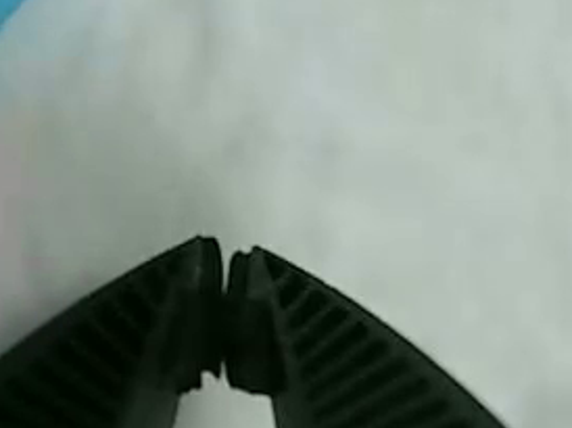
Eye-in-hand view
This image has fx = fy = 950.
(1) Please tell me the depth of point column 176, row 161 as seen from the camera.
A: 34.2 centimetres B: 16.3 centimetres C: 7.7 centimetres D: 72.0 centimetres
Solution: B
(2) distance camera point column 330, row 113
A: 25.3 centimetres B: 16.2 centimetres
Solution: B
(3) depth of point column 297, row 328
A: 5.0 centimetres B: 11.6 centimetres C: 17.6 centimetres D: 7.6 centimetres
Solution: B
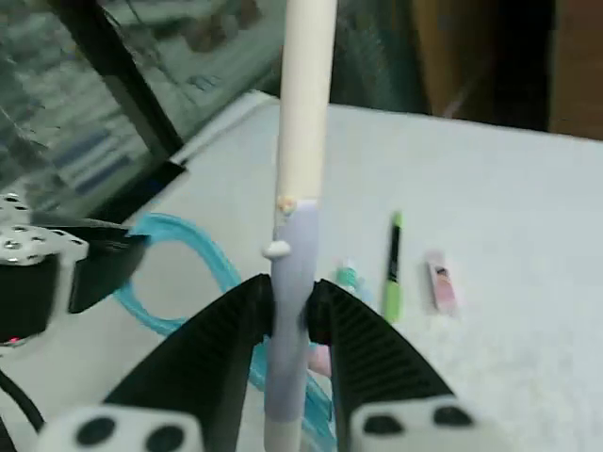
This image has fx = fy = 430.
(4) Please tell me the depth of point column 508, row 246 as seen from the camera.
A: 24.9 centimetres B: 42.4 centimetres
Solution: B
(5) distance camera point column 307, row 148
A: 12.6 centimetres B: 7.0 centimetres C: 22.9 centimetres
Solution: A
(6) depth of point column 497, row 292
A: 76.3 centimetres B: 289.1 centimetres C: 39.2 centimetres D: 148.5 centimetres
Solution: C
